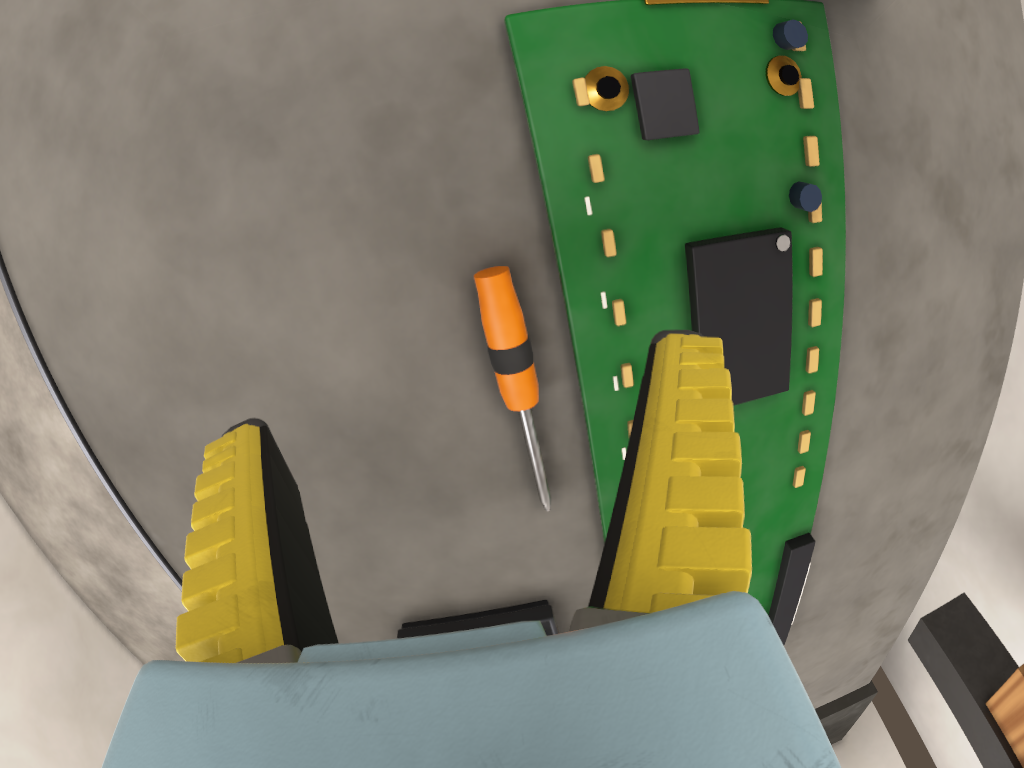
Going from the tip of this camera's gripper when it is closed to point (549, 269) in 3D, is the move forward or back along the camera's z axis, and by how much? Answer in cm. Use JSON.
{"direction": "forward", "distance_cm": 9.3}

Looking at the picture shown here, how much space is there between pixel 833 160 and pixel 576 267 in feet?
0.484

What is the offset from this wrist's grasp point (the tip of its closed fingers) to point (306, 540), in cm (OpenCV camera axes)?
(-3.7, 2.9, -2.3)

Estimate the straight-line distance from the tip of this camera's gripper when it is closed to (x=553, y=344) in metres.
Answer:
0.120

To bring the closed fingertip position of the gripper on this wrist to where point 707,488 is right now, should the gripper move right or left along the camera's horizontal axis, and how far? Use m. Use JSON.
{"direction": "right", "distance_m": 0.045}

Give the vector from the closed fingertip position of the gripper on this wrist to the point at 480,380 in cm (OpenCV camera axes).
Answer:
(-0.1, -1.2, 11.7)

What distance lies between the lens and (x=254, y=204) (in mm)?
205

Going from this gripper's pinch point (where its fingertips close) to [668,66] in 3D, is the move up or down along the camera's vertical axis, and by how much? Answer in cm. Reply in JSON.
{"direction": "up", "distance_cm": 14.7}

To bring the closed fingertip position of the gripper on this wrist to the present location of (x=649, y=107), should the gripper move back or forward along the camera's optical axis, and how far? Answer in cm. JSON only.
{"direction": "forward", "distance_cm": 4.8}

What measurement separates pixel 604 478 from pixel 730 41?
0.236 meters

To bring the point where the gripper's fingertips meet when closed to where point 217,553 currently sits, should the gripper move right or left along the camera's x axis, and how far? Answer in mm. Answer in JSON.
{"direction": "left", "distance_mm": 42}

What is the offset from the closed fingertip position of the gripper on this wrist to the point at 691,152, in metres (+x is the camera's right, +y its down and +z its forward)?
(0.095, -0.114, 0.063)

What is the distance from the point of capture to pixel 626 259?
224 mm

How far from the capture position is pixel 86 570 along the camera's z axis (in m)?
1.371

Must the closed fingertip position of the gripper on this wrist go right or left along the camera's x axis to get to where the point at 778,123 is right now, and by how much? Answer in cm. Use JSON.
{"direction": "right", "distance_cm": 14.0}

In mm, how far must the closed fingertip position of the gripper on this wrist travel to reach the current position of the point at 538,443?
130

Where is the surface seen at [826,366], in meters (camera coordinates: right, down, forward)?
(0.184, -0.010, 0.260)

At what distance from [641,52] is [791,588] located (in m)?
0.381

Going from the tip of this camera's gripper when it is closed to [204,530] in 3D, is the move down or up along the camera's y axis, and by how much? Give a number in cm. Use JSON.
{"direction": "down", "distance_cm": 2.0}

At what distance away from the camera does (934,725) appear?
115.6cm
